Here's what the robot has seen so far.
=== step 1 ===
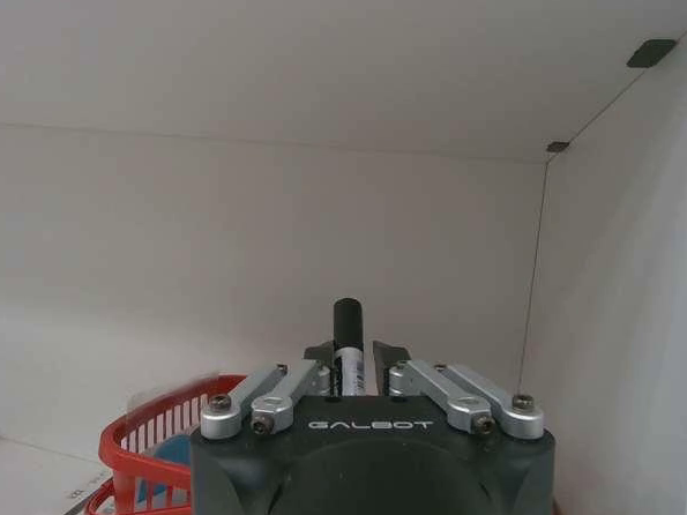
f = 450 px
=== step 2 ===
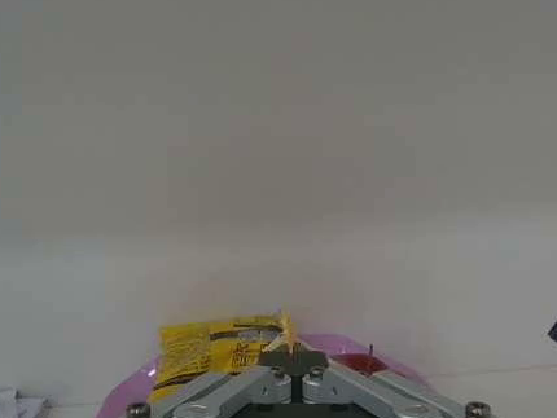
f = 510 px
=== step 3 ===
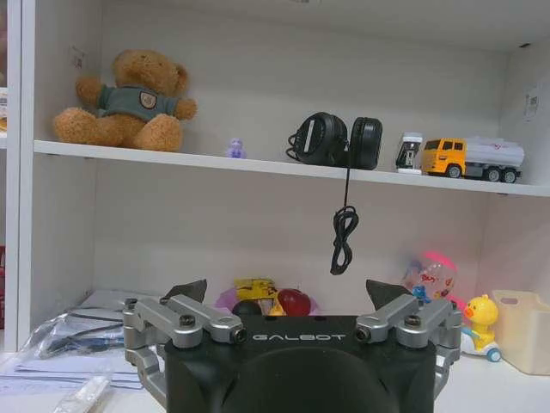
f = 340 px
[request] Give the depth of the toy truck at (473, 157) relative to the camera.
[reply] 70.1 centimeters
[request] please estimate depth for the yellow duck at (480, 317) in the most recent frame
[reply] 64.1 centimeters
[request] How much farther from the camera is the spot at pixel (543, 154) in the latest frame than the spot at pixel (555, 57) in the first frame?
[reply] 50.0 centimeters
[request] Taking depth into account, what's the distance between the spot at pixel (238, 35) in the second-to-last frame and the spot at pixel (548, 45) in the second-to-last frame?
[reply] 24.6 centimeters
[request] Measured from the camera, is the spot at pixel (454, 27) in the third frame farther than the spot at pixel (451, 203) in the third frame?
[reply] no
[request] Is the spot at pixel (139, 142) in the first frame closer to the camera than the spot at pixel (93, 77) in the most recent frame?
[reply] yes
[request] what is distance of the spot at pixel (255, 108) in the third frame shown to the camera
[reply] 77.8 centimeters
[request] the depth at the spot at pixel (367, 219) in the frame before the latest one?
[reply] 43.8 centimeters
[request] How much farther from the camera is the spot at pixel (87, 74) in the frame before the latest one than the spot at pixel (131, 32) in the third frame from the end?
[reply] 17.1 centimeters
